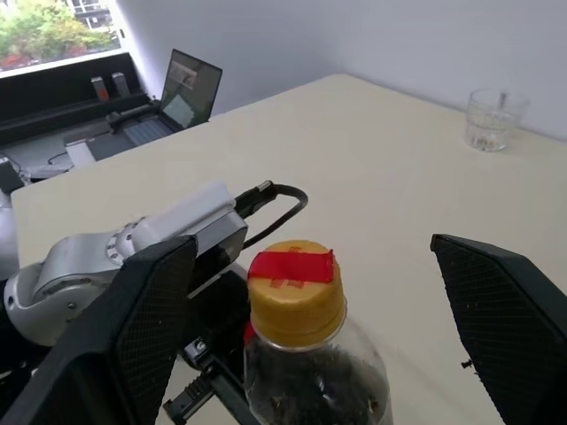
Q: Tell me the distance between the camera and the yellow cap at 295,291. Roughly is fine.
A: ~0.10 m
Q: Quick one: depth of the spot at pixel 466,251? Roughly is fine.
A: ~0.09 m
Q: distance between the bottle at 306,349 and the yellow cap at 295,291? Roughly is fine.
A: ~0.02 m
Q: For my depth test, please say which of the spot at pixel 371,100 and the bottle at 306,349 is the farther object.
A: The spot at pixel 371,100
Q: Looking at this photo, what's the depth of the spot at pixel 421,393? Roughly is fine.
A: ~0.29 m
